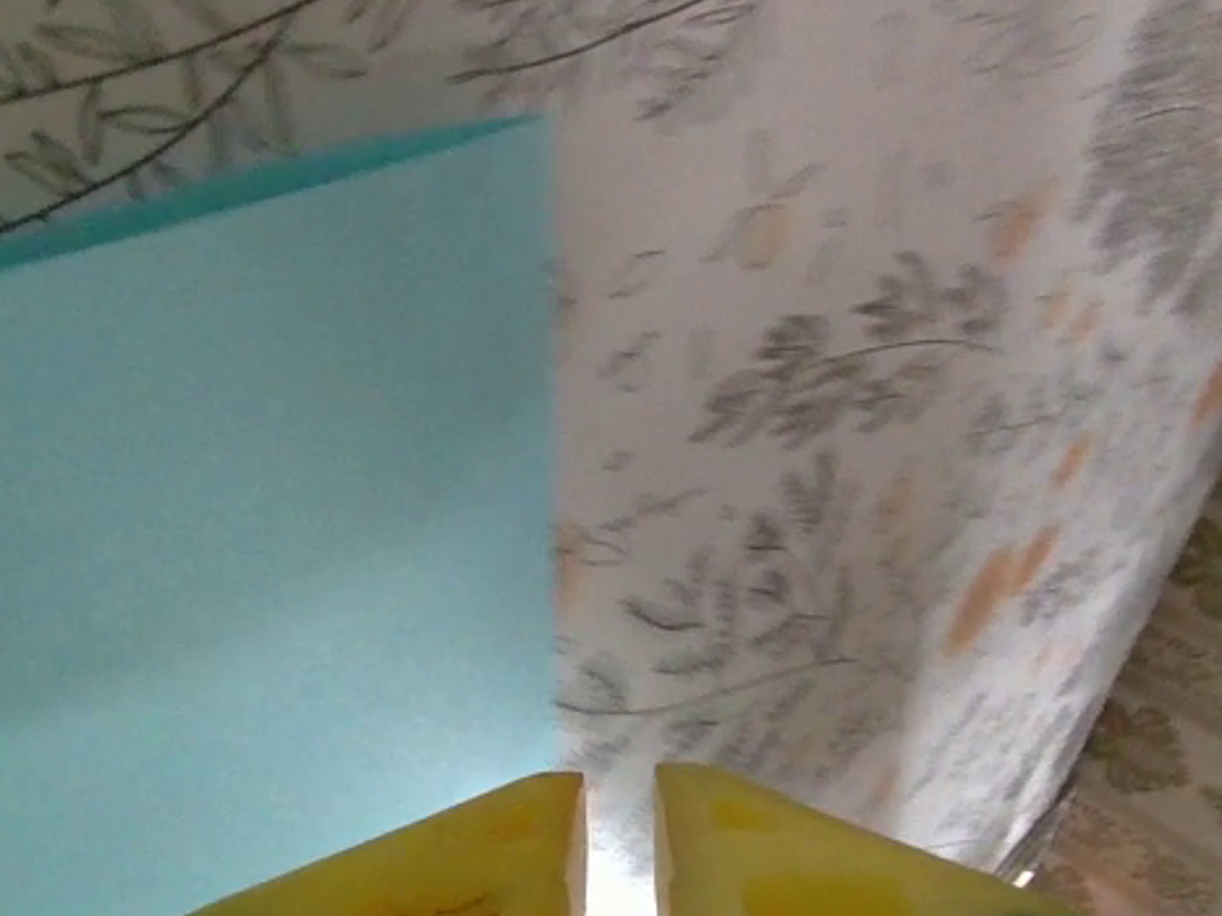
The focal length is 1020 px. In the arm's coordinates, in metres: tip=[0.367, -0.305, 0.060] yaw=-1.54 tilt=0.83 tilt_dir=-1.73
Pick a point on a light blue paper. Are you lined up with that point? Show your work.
Light blue paper: at (155, 574)
Where the gripper would land if lowered vertically: (378, 627)
Offset right in the image: about -0.020 m
Offset up in the image: about 0.022 m
Image right, in the arm's axes = (cos(yaw), sin(yaw)) = (cos(-1.54), sin(-1.54)) = (0.031, -1.000)
Image up, in the arm's axes = (-sin(yaw), cos(yaw)) = (1.000, 0.031)
Move = offset right * image right + offset up * image up = -0.020 * (0.031, -1.000) + 0.022 * (1.000, 0.031) = (0.021, 0.021) m
Goal = tip + move = (0.367, -0.305) + (0.021, 0.021) = (0.388, -0.284) m
Length of the move = sqrt(0.021^2 + 0.021^2) = 0.030 m
Lined up (within 0.02 m)? 0.030 >= 0.02, so no
